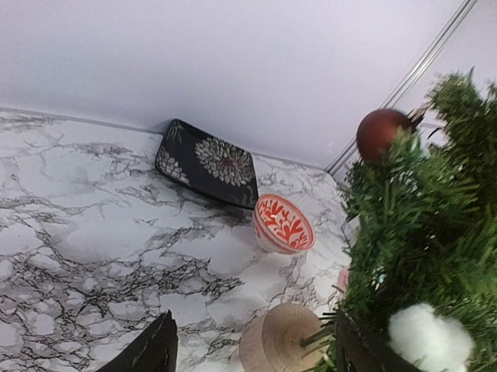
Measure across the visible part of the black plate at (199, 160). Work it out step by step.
Actual span ≈ 19.5 cm
Edges: (161, 143), (256, 188)
Apparent span = √((256 − 161)² + (188 − 143)²) = 105 px
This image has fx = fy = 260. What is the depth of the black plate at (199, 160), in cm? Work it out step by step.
Depth = focal length × actual span / apparent span = 260 × 19.5 / 105 = 48.3 cm
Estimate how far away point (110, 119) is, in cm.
44.4
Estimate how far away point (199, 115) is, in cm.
53.9
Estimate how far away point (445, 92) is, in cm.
12.2
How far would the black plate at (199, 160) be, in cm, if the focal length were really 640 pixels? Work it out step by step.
Depth = focal length × actual span / apparent span = 640 × 19.5 / 105 = 118.9 cm
